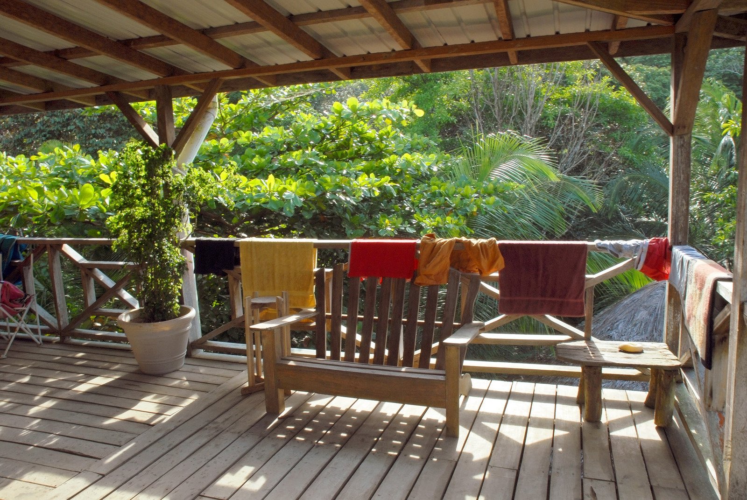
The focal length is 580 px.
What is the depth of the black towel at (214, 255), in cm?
426.6
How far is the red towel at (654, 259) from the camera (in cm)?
332.6
